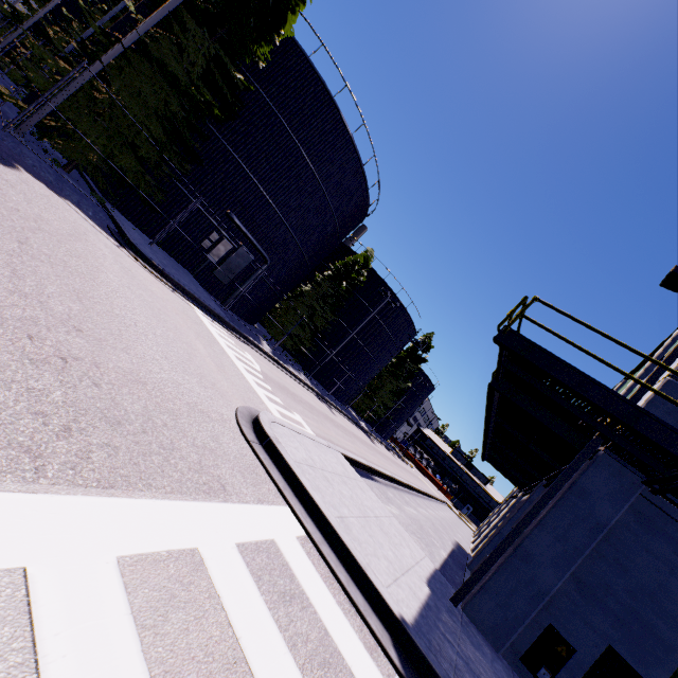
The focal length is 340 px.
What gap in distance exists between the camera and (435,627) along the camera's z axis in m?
5.45

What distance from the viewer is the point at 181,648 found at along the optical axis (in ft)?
7.32

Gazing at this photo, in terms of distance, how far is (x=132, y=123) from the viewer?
12797mm

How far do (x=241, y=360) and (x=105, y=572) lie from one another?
9.74 m

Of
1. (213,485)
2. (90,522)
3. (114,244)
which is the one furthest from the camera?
(114,244)

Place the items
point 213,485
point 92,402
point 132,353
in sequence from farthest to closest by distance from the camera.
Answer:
point 132,353
point 213,485
point 92,402

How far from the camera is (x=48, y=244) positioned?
6.02 metres

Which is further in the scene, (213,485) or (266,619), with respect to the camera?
(213,485)

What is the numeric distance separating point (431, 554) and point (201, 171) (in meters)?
19.1

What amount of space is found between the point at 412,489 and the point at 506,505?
30.2 ft

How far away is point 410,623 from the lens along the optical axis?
471cm

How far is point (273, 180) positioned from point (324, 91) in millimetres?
5317

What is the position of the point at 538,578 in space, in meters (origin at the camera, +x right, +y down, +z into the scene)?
(4.38, 5.26, 7.43)

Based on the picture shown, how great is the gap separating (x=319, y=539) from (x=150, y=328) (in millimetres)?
5051

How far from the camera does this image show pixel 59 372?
347 cm

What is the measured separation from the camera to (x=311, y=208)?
20625 mm

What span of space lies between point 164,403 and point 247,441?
1.80 meters

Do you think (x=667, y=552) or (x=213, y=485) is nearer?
(x=213, y=485)

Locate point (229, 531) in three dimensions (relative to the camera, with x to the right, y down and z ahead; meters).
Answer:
(-1.17, 2.06, 3.63)

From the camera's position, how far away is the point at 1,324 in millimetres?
3342

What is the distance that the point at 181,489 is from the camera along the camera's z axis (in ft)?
11.6

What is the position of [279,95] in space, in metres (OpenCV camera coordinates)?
(-3.05, -12.39, 17.28)

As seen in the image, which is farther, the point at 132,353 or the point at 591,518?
the point at 591,518
